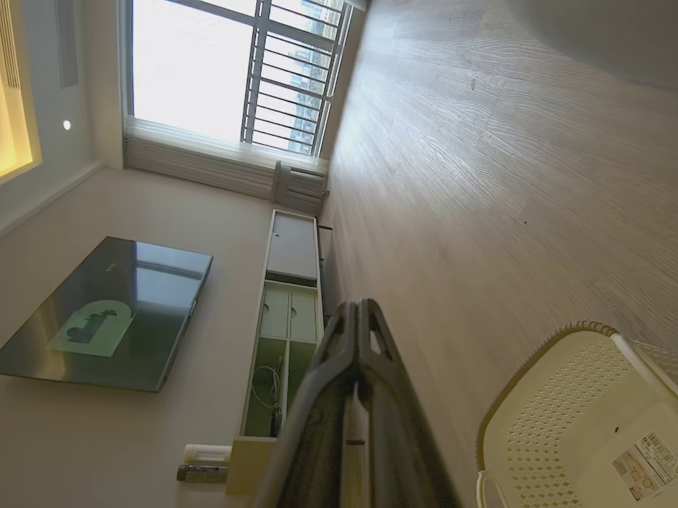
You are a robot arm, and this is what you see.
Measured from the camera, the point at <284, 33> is 11.0 ft away.
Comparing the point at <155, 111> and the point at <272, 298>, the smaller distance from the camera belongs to the point at <272, 298>.
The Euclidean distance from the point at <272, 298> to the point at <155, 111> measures 9.3 ft.
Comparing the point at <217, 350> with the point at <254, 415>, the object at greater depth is the point at <217, 350>.
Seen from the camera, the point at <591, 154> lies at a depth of 1.9 ft.
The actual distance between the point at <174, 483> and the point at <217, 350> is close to 2.3 ft.
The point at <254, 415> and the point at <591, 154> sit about 5.2 ft from each other.
